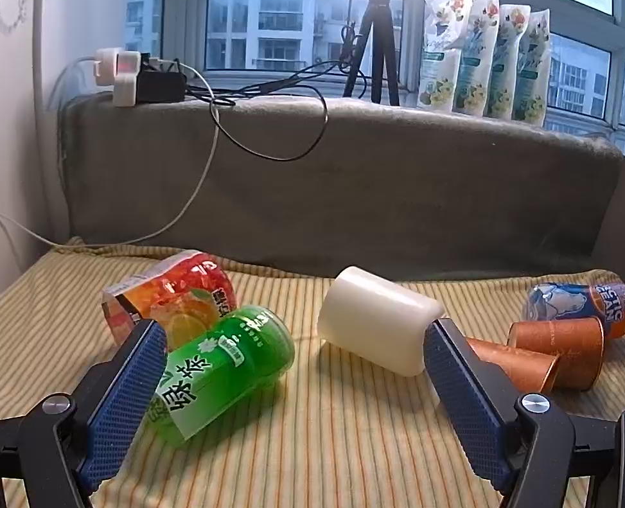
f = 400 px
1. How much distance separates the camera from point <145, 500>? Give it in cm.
19.8 cm
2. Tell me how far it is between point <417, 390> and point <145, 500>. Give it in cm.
23.1 cm
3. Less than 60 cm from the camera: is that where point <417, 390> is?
yes
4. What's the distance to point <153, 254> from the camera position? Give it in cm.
49.1 cm
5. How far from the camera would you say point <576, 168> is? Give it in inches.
18.9 in
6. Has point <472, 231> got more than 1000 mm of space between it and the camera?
no
